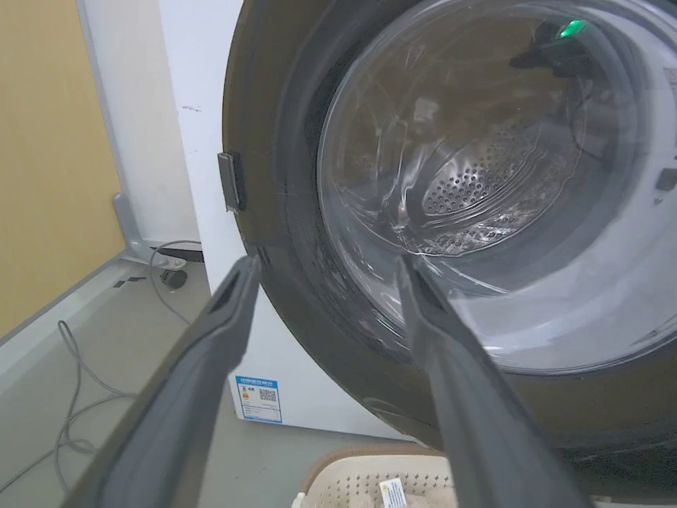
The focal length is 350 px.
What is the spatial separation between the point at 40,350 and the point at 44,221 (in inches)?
11.82

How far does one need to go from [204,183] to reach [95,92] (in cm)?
73.2

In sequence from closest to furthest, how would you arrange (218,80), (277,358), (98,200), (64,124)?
(218,80) → (277,358) → (64,124) → (98,200)

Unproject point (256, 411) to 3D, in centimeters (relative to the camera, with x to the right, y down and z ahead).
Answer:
(-13.9, 26.4, 57.8)

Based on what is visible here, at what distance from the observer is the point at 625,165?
1.085 ft

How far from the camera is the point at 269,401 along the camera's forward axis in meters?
0.56

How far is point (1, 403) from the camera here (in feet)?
2.14

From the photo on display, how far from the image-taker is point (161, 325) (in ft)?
2.79

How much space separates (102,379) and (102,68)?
2.471ft

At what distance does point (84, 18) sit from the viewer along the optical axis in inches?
30.42

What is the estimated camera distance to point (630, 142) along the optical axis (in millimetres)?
320

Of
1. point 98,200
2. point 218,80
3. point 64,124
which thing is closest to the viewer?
point 218,80

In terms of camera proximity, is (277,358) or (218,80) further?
(277,358)

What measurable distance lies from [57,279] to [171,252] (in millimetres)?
317

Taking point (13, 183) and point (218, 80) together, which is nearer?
point (218, 80)

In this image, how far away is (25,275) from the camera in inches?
28.59

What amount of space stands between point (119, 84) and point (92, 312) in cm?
60.2

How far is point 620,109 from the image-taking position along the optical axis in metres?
0.31

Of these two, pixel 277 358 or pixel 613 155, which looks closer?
pixel 613 155

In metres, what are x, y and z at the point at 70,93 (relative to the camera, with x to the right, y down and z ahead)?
(-0.632, -0.378, 0.771)

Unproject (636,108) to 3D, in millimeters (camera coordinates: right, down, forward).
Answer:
(274, -134, 305)

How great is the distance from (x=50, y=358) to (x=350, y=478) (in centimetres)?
74.6

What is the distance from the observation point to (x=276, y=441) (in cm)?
59.0
